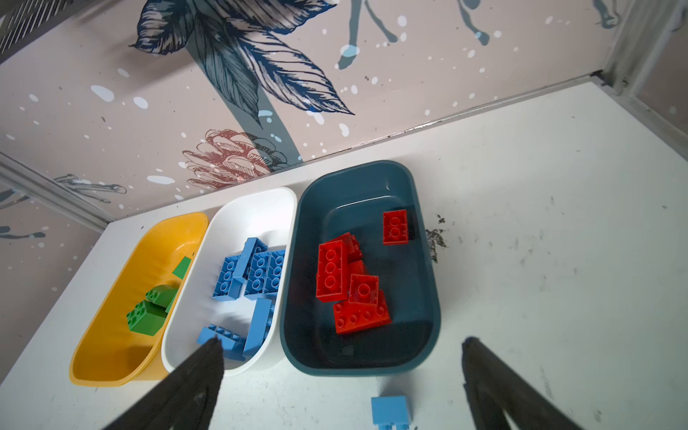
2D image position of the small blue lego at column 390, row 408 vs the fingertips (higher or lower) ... lower
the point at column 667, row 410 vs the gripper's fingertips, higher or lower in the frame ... lower
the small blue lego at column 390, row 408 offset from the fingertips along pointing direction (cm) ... 5.6
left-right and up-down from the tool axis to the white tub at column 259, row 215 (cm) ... 14.6 left / 11.5 down
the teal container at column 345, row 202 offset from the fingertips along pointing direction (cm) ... 29.5
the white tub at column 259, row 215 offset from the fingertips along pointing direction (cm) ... 32.4
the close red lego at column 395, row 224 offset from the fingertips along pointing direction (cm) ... 22.9
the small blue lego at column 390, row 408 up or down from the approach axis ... down
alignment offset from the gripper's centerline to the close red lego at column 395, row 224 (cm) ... 7.6 right / 7.9 down
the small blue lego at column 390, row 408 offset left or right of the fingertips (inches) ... 1.7 right
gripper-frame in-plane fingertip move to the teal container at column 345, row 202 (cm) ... 0.8 right / 7.7 down
